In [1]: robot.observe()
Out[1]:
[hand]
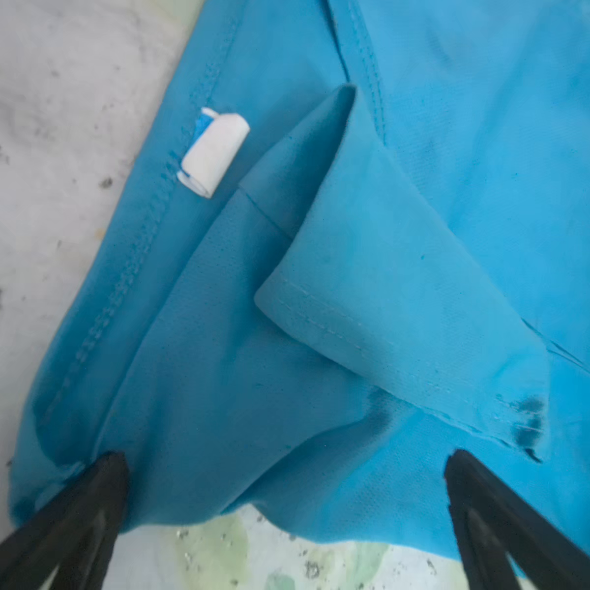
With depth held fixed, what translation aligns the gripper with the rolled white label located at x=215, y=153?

0.024 meters left and 0.075 meters up.

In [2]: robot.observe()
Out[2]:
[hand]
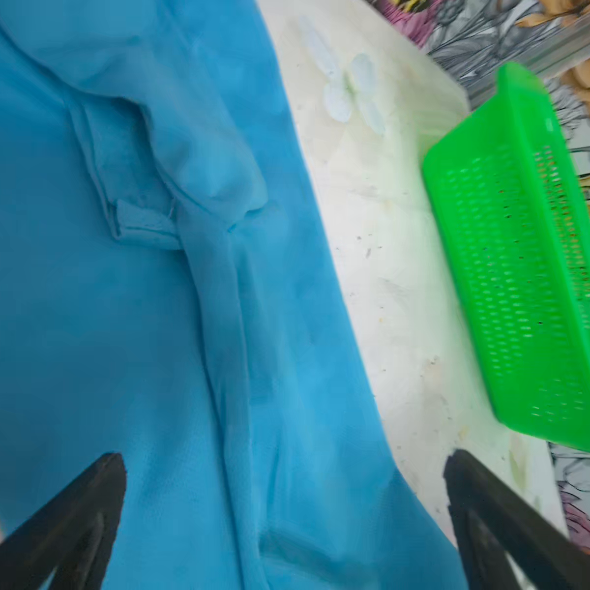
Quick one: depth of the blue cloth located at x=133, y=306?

0.137 meters.

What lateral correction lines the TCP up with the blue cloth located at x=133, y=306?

0.064 meters left.

